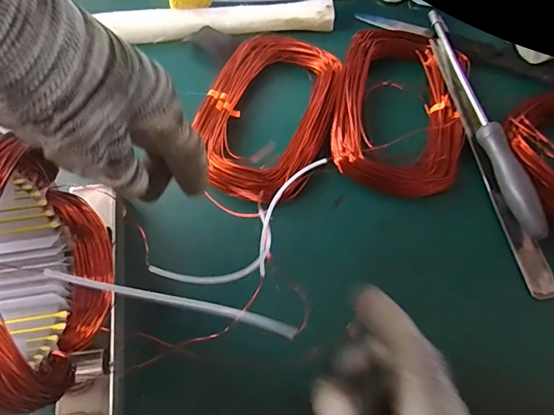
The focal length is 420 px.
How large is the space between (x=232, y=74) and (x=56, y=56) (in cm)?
28.5

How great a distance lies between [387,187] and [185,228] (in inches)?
7.38

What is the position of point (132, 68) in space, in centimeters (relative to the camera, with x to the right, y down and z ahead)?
(-5.8, -5.6, 16.8)

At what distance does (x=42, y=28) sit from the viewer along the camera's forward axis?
0.444ft

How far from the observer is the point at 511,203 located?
340 mm

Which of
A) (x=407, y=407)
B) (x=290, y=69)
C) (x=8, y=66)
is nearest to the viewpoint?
(x=8, y=66)

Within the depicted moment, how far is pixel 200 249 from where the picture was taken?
0.388 metres

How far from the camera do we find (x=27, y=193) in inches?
10.14

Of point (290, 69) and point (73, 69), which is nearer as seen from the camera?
point (73, 69)

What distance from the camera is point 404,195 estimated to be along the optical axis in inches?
14.70

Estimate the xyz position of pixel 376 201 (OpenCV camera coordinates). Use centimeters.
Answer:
(8.9, -0.6, 37.3)

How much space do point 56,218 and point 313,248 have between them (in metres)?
0.194

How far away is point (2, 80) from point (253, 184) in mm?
241

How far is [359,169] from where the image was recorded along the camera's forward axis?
1.226 ft

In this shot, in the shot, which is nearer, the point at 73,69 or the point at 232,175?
the point at 73,69

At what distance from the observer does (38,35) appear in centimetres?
13.5

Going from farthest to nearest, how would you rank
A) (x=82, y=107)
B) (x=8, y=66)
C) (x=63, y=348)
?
(x=63, y=348) → (x=82, y=107) → (x=8, y=66)

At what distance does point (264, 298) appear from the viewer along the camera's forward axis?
33.9 centimetres

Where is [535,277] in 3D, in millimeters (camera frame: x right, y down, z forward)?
(204, 55, 331)

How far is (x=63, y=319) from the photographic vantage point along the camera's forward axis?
0.270m

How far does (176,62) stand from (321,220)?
0.243 metres

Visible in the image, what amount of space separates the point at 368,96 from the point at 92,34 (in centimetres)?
31.0
